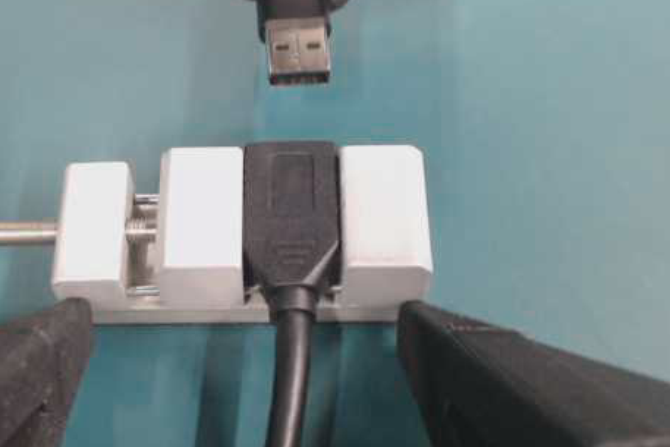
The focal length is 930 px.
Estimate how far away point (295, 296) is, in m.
0.150
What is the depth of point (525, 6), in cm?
18.2
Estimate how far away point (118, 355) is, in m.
0.164
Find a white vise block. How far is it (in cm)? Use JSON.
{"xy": [85, 245], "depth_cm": 15.9}
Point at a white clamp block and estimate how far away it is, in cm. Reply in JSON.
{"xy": [198, 242], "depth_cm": 15.4}
